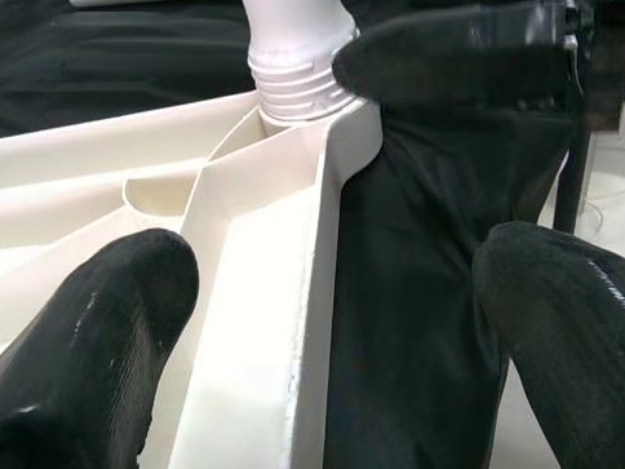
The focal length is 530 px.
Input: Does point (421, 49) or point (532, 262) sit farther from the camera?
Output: point (421, 49)
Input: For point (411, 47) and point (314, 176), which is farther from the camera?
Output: point (314, 176)
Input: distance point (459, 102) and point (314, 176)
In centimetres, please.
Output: 8.6
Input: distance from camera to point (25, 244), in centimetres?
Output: 24.7
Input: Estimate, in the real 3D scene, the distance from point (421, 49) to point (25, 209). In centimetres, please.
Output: 19.9
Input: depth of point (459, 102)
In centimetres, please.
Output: 14.6
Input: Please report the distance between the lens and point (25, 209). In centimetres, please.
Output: 24.3
